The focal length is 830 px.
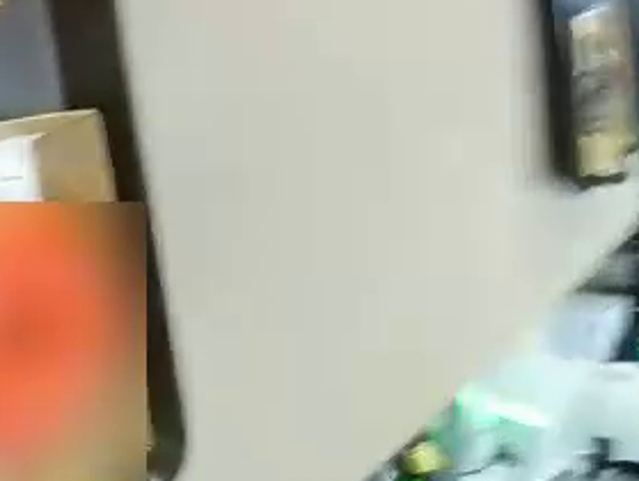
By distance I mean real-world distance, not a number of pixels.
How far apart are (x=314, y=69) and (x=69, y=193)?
194 mm

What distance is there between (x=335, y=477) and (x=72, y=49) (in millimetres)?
321

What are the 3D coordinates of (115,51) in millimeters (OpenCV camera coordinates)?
(-79, -75, 315)

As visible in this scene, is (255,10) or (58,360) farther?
(255,10)

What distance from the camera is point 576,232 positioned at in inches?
31.99

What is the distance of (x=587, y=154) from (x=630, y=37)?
19.1cm

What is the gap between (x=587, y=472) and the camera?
2585mm

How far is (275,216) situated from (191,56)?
0.101 meters

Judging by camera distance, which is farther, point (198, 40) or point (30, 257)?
point (198, 40)

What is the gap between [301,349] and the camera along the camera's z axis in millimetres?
471

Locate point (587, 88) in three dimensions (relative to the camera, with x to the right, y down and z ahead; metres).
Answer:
(0.245, -0.135, 0.719)

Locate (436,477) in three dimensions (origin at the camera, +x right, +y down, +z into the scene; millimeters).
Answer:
(131, 253, 868)

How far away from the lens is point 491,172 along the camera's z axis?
64.4cm

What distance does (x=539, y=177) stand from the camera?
0.722m

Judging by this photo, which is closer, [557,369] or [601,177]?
[601,177]

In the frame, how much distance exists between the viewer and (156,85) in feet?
1.210

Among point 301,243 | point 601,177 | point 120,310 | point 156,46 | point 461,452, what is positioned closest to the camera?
point 120,310

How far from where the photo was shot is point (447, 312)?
1.993ft

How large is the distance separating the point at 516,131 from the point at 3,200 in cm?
48.8

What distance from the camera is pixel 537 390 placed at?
3.237 feet

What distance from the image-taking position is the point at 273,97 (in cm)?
43.3

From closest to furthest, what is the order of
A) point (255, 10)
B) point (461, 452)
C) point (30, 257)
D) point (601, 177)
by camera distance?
point (30, 257) → point (255, 10) → point (601, 177) → point (461, 452)

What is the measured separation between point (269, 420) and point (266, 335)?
1.92 inches
